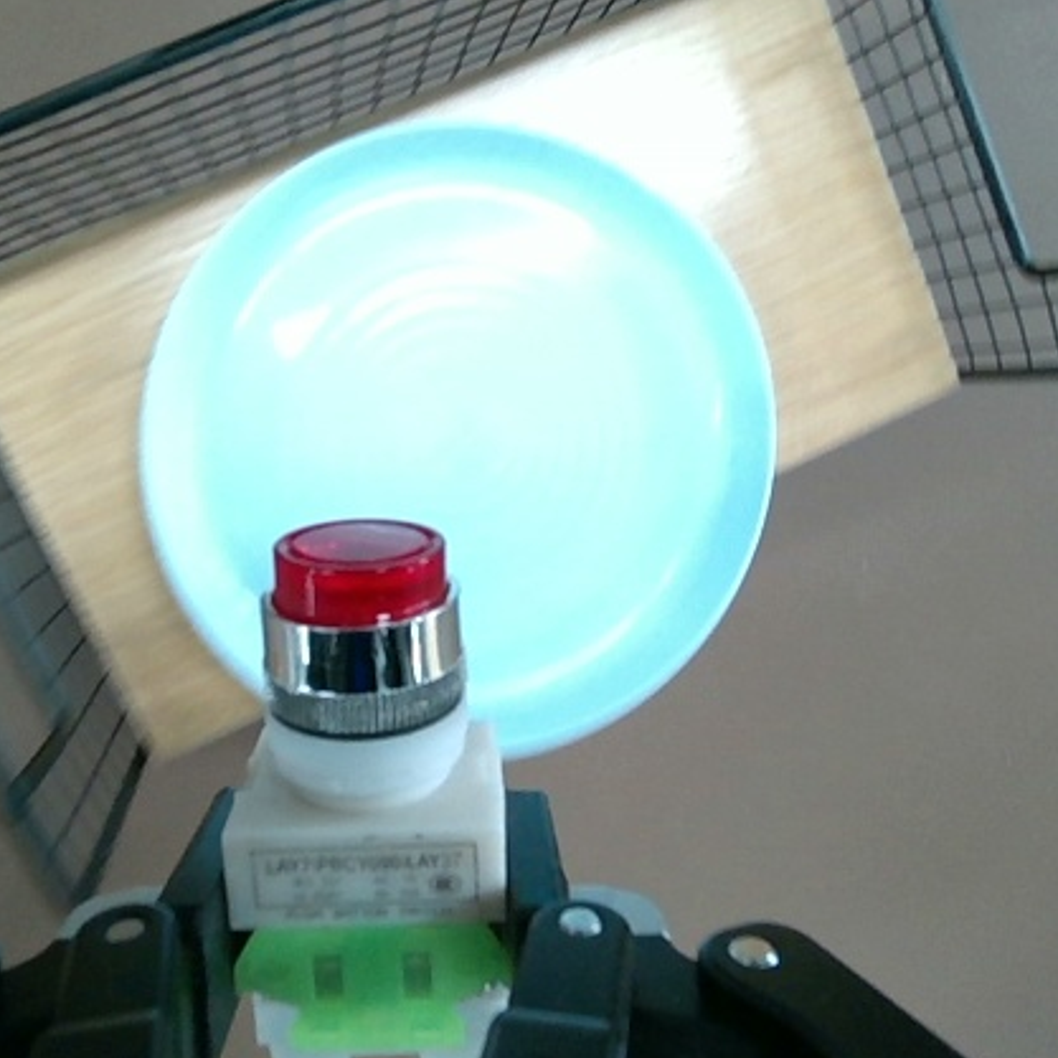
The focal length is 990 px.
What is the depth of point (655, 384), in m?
0.31
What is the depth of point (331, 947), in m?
0.13
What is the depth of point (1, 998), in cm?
10.9
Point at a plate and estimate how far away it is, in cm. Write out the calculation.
Position in the image: (455, 328)
Endpoints: (155, 352), (765, 506)
Size in pixels = √((765 - 155)² + (506 - 352)²) = 629 px
Actual size ≈ 18.8 cm
Depth = focal length × actual size / size in pixels = 990 × 18.8 / 629 = 29.6 cm
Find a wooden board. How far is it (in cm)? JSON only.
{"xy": [721, 92], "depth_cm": 31.1}
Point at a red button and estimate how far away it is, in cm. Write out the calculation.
Position in the image: (343, 574)
Endpoints: (277, 574), (445, 574)
Size in pixels = 445 - 277 = 168 px
Actual size ≈ 2.1 cm
Depth = focal length × actual size / size in pixels = 990 × 2.1 / 168 = 12.4 cm
